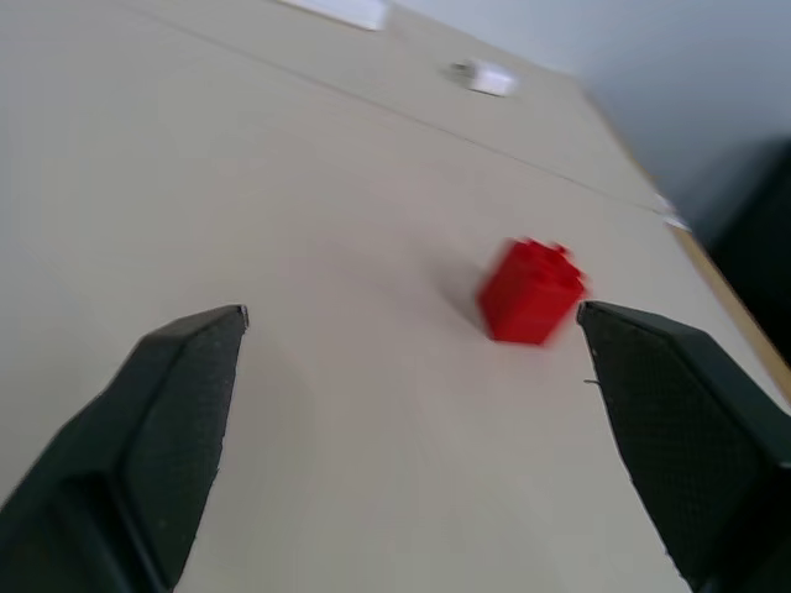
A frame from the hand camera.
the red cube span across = 38 millimeters
